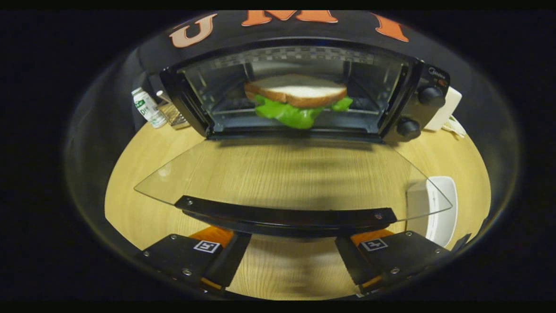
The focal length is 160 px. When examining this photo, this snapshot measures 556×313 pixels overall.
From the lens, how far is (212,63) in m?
0.156

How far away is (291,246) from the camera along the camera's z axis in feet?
0.535

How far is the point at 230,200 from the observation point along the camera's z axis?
8.90 inches

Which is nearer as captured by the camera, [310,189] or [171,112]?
[310,189]

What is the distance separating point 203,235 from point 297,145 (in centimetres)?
20.5

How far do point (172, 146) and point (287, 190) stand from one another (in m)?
0.316

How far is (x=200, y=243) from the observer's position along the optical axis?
0.074m

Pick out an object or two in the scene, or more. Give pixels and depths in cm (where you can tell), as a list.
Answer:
- wooden table [140,174]
- small bottle [147,107]
- sandwich [296,93]: 16.9 cm
- white plate [444,212]
- toaster oven [410,108]: 12.8 cm
- glass door [292,170]

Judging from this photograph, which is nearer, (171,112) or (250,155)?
(250,155)

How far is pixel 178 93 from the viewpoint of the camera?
179 millimetres

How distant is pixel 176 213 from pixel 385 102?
402mm

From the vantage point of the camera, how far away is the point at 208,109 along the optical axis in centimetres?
24.1

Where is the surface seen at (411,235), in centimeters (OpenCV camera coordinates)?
(8.7, 6.0, 5.9)

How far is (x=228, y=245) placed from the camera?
8.2 centimetres

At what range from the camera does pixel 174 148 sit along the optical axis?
324mm

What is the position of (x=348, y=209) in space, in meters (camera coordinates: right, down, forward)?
(0.096, 0.083, 0.186)

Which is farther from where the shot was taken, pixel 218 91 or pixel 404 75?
pixel 218 91

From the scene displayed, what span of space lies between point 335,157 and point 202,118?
0.781 feet
